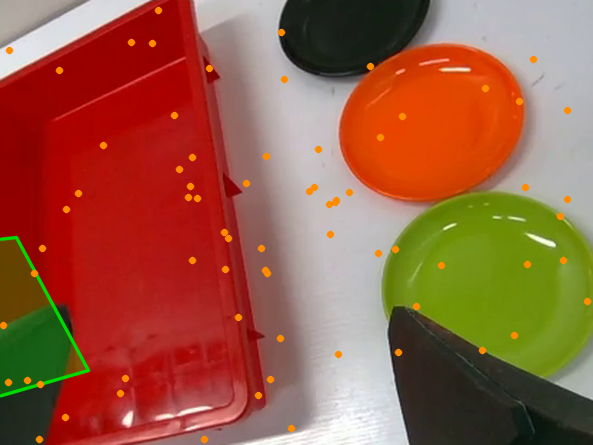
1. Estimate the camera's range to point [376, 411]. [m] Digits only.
0.434
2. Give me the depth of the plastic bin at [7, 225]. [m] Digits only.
0.590
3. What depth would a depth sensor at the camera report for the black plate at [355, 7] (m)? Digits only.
0.575
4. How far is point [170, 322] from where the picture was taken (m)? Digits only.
0.518
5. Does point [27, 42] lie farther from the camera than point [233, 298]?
Yes
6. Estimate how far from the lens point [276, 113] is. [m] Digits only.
0.568
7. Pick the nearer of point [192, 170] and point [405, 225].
point [405, 225]
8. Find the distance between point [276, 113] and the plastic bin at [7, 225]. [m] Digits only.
0.317
